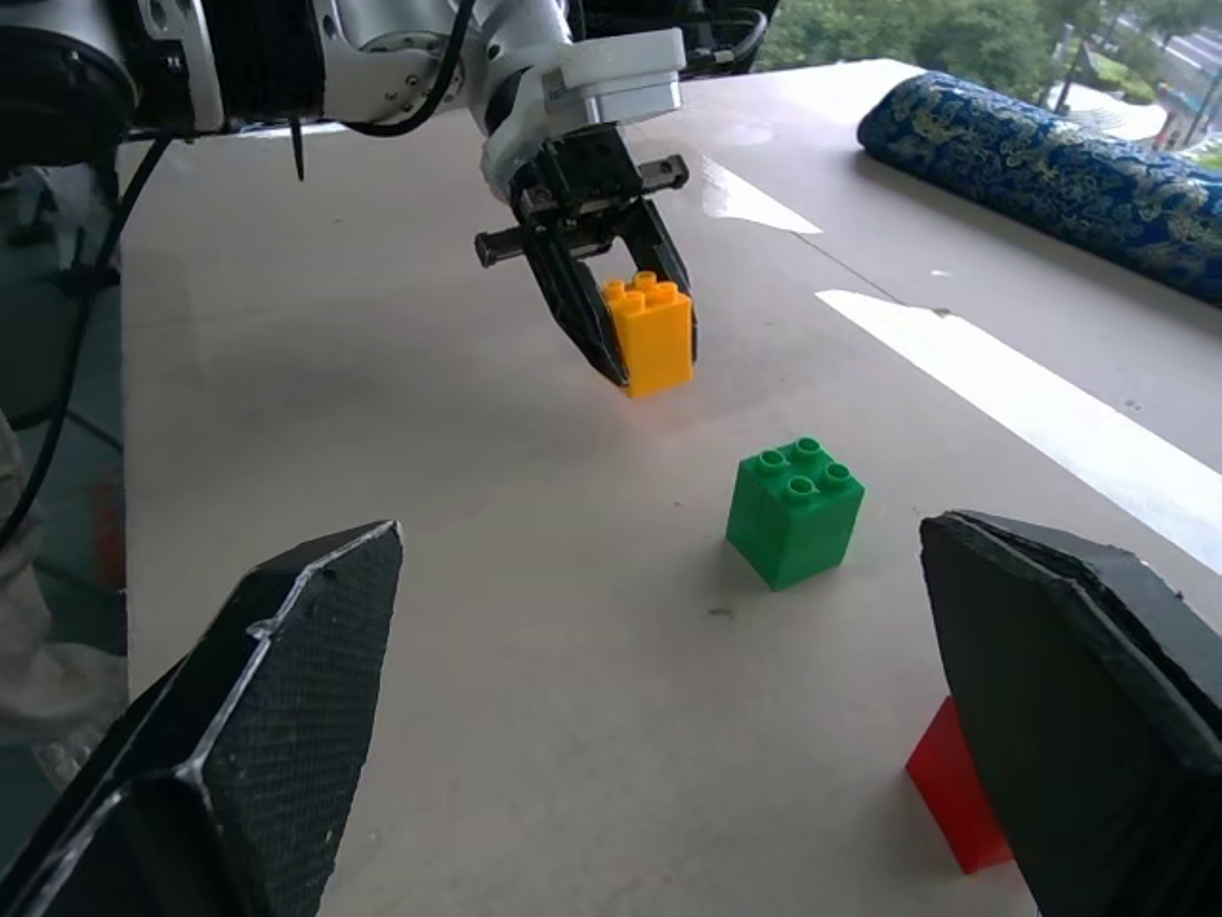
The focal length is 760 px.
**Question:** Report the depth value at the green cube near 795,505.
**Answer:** 0.246 meters

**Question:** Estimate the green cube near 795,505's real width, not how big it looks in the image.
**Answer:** 0.047 meters

